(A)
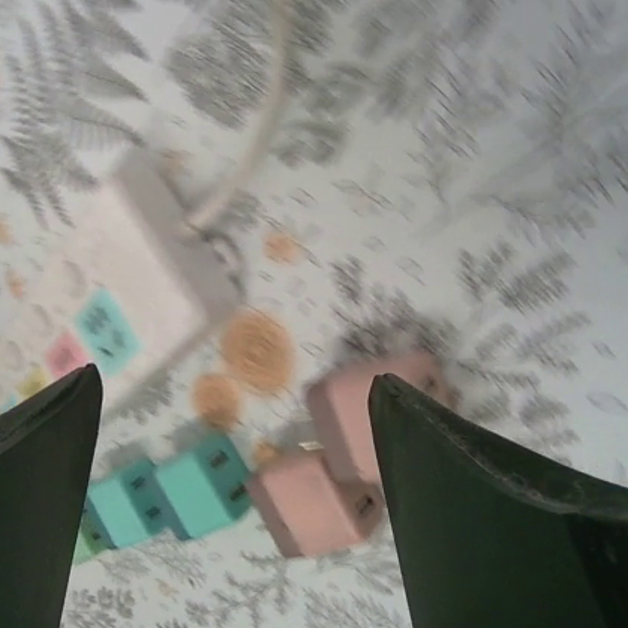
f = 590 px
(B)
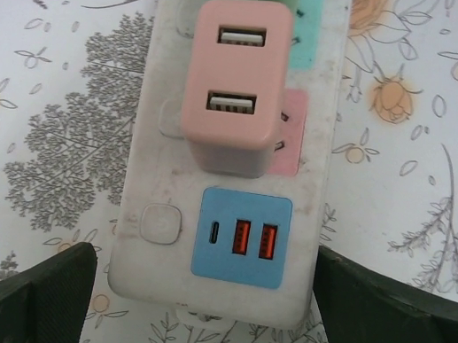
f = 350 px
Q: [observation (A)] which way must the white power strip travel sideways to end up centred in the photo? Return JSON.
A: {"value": "right"}
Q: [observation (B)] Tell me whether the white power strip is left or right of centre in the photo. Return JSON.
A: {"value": "left"}
